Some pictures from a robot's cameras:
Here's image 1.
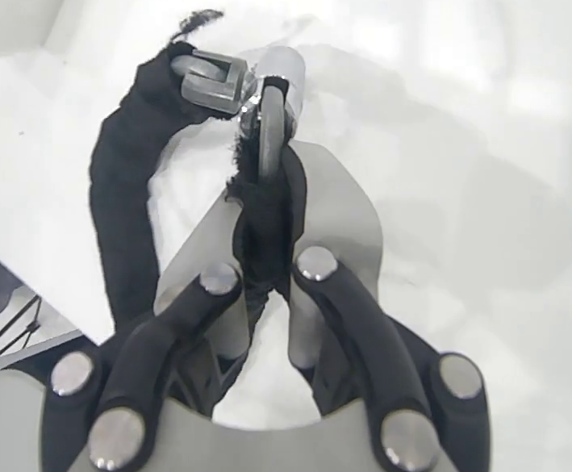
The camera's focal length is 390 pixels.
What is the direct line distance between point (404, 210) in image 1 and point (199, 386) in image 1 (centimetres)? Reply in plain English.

About 12.0 centimetres.

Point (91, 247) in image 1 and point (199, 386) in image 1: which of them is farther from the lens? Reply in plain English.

Point (91, 247) in image 1.

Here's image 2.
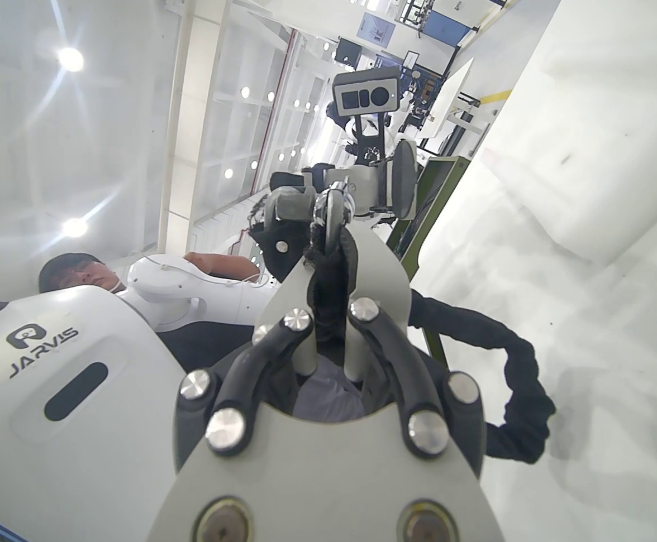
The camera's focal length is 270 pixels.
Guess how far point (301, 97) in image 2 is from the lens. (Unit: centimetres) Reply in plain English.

571.0 centimetres or so.

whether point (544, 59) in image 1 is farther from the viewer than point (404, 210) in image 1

no

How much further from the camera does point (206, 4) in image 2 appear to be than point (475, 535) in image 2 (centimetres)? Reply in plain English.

It's 324.3 centimetres deeper.

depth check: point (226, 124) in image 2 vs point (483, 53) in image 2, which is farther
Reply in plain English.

That's point (226, 124) in image 2.

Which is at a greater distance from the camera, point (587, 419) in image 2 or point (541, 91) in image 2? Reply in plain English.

My answer is point (541, 91) in image 2.

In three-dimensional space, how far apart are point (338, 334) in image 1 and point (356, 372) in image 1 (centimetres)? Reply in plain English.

Close to 0.9 centimetres.

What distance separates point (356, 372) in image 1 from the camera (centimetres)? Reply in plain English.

Approximately 7.5 centimetres.

